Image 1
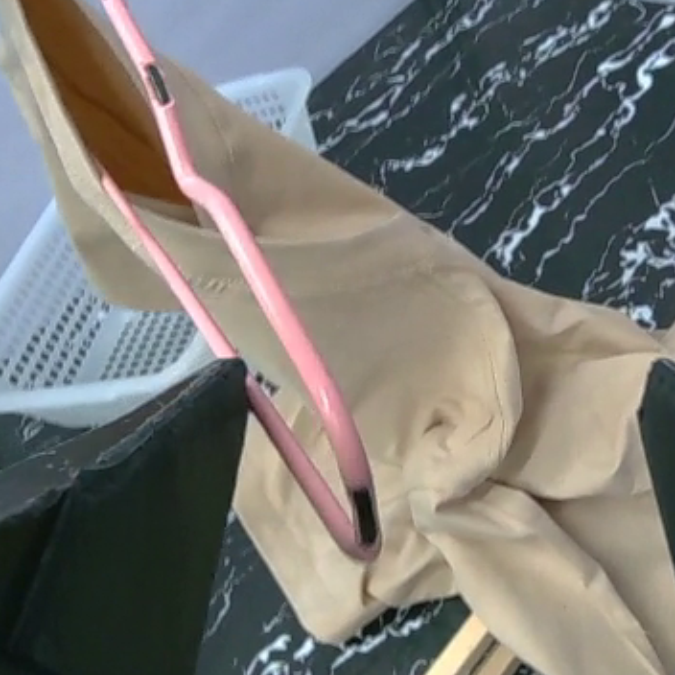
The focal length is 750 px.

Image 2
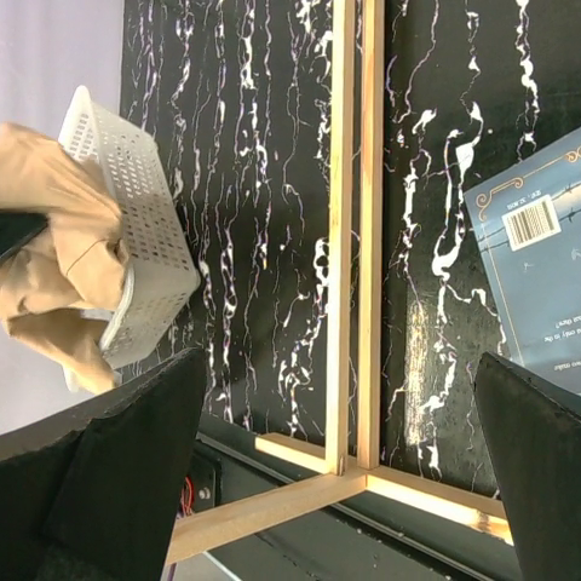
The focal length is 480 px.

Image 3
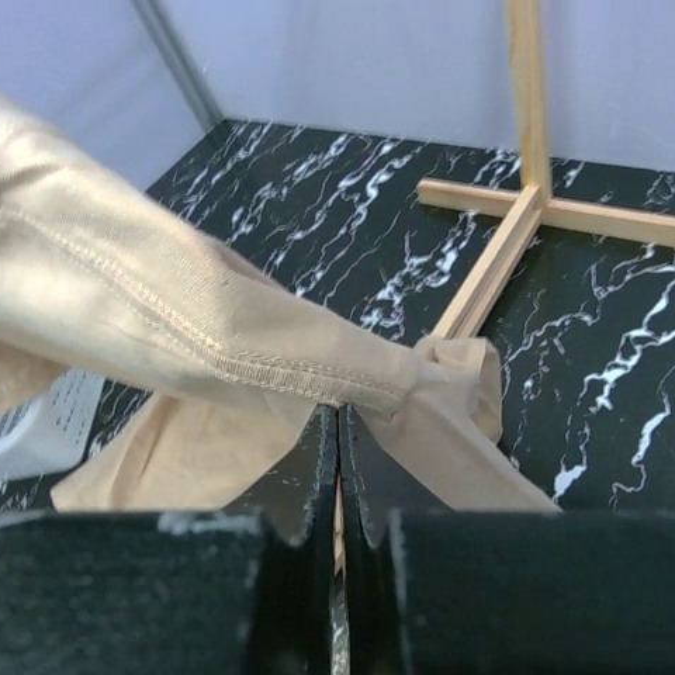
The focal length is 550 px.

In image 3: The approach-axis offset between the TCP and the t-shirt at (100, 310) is 3.6 cm.
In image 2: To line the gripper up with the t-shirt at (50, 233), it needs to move 29.0 cm to the left.
